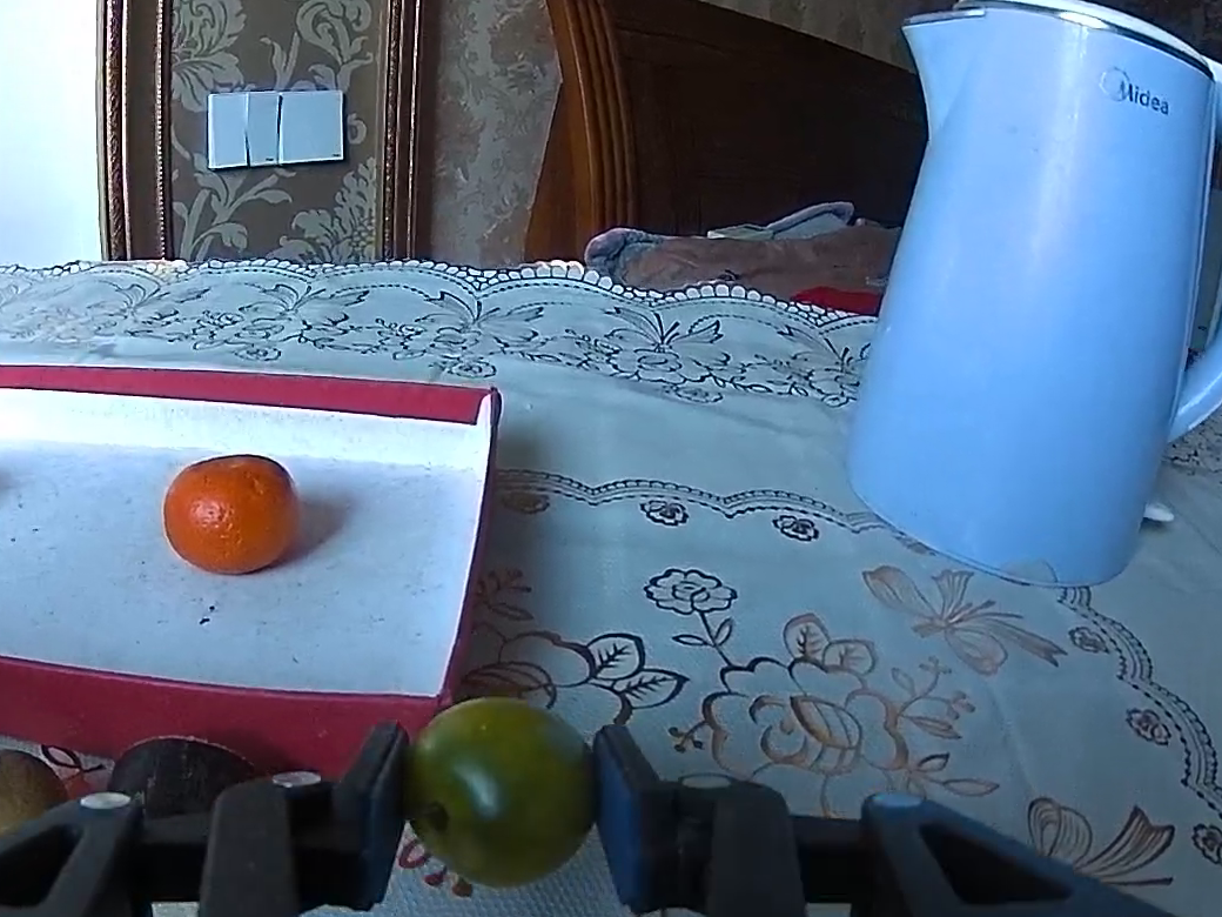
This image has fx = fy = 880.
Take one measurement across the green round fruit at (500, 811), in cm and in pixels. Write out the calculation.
True size ≈ 3.1 cm
Endpoints: (500, 697), (500, 889)
Size in the image = 889 − 697 = 192 px
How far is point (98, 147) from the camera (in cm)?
83.6
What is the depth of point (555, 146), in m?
1.22
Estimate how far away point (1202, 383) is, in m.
0.31
